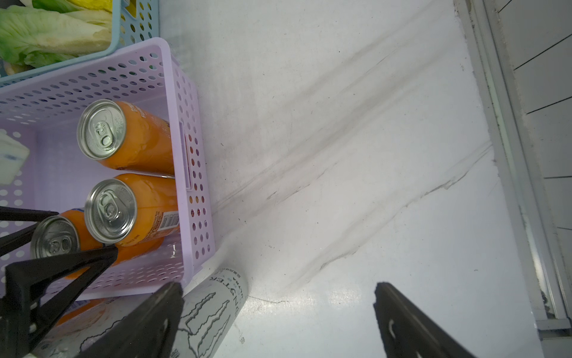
[request] Does pixel (183, 186) appear closer to the camera than pixel (294, 254) in this picture? Answer yes or no.
[reply] yes
[request] Pixel (382, 138) is how far from pixel (294, 254)? Report lengths in cm. Roughly is fine. Tell me briefly.
[reply] The direct distance between pixel (294, 254) and pixel (382, 138) works out to 18 centimeters.
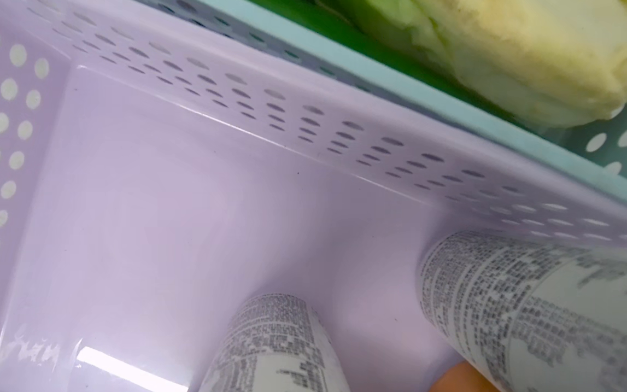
[request] Does pixel (181, 54) appear closer to the camera than pixel (292, 152) in this picture? Answer yes or no.
[reply] yes
[request] Pixel (253, 87) is how far from pixel (500, 358)? Report lengths in cm. Roughly is fine. Tell me briefly.
[reply] The direct distance between pixel (500, 358) and pixel (253, 87) works out to 12 centimeters.
